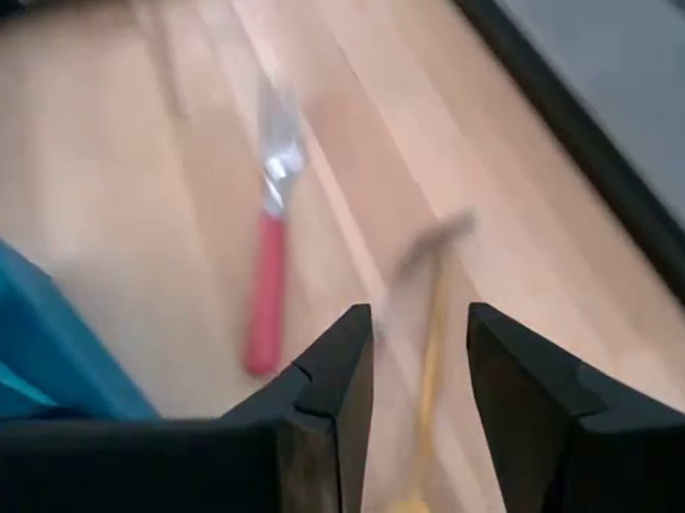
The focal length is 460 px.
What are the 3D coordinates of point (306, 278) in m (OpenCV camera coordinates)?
(-0.022, 0.013, 0.282)

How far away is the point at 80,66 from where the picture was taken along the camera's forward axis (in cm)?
38.1

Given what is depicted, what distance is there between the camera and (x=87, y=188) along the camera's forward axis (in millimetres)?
329

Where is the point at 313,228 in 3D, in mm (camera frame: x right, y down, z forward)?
(-18, -18, 295)

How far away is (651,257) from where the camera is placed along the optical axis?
257mm

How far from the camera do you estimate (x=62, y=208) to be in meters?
0.325

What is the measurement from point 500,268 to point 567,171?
0.273 feet

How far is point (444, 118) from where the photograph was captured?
0.318 m

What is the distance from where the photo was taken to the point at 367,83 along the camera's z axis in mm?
339

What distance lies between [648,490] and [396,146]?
0.943ft

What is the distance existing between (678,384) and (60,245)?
1.236 feet

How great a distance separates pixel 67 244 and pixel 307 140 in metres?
0.172

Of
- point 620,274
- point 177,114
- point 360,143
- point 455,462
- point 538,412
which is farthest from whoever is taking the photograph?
point 177,114

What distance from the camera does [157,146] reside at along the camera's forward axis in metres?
0.337

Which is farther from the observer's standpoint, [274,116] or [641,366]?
[274,116]

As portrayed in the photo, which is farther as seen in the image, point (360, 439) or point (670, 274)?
point (670, 274)

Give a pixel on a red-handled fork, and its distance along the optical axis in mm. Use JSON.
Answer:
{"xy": [266, 257], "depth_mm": 283}

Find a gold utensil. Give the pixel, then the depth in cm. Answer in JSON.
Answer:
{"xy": [437, 294], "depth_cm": 26.8}

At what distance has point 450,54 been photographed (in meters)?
0.341
